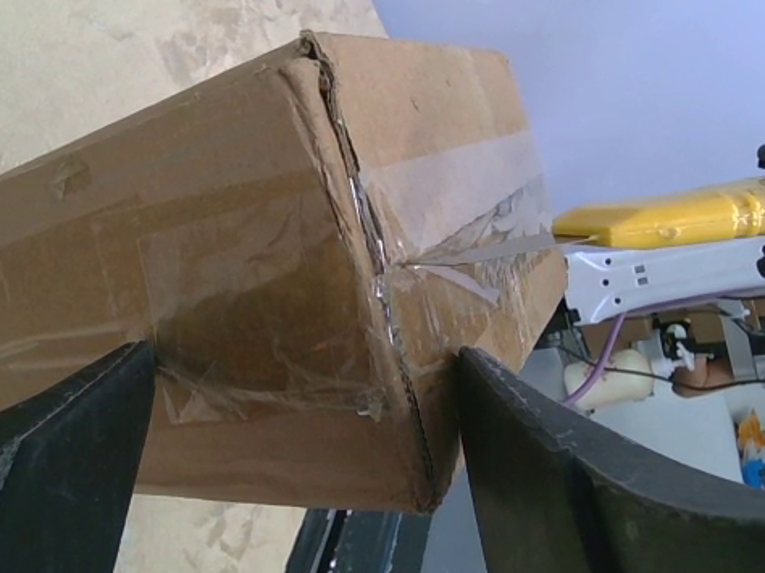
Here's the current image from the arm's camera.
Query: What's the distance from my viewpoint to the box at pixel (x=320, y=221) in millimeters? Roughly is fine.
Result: approx. 111 millimeters
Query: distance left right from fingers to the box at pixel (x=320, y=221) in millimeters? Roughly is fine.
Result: right: 5 millimeters
